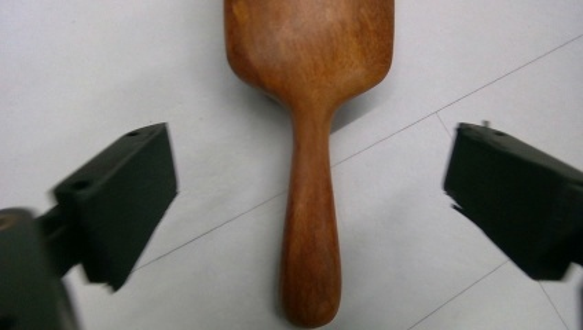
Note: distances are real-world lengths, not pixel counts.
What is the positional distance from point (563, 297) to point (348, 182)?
13.8 cm

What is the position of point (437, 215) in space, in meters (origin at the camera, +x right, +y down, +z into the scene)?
(0.082, 0.028, 0.167)

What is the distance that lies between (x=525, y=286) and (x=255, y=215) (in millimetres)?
156

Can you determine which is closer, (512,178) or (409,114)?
(512,178)

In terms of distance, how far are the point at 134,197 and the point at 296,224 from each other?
0.080 m

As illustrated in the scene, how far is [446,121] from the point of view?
177 millimetres

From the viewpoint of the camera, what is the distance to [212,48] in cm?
16.7

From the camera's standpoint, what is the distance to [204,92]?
163 millimetres

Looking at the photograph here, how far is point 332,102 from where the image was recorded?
5.46 inches

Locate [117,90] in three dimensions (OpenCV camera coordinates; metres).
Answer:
(-0.092, -0.040, 0.157)

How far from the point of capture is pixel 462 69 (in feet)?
0.603

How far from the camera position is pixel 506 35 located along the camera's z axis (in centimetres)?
19.1

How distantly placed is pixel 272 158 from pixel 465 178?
98 millimetres

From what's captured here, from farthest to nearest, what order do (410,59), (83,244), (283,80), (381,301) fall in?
(410,59), (381,301), (283,80), (83,244)

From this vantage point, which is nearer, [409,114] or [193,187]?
[193,187]

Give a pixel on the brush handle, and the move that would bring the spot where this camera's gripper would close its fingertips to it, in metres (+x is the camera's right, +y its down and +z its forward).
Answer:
[310, 233], offset (0.004, 0.035, 0.028)

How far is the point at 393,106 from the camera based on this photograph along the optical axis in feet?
0.573

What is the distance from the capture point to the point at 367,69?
0.140m
